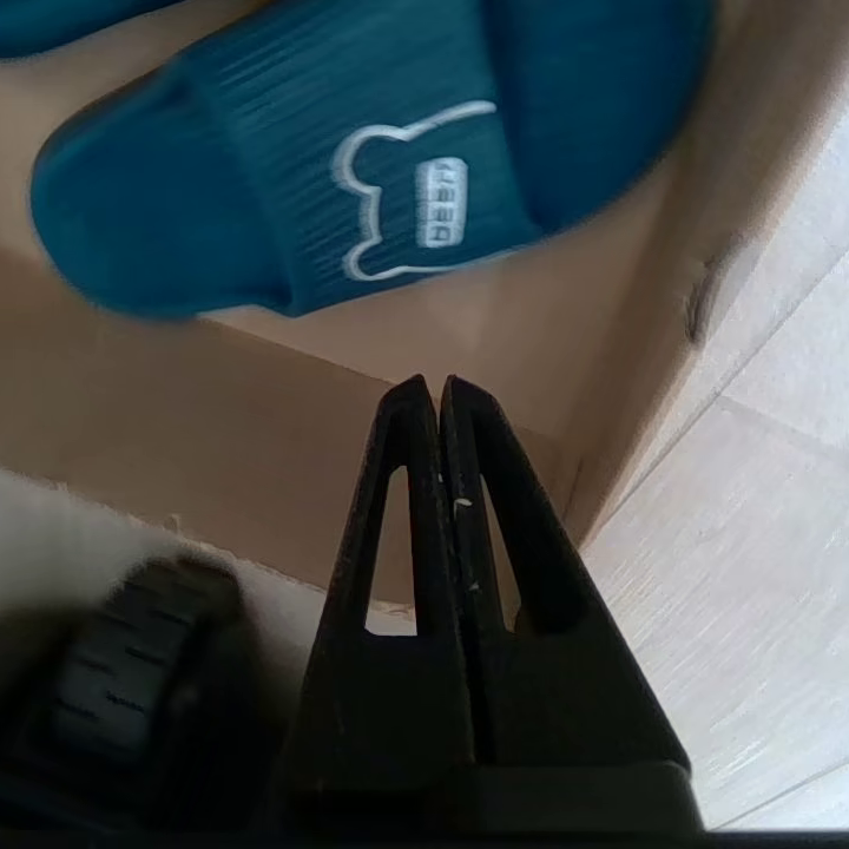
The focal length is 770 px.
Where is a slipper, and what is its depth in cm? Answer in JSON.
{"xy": [362, 143], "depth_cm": 23.1}
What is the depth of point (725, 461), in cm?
33.3
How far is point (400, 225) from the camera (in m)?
0.25
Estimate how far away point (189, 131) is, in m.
0.26
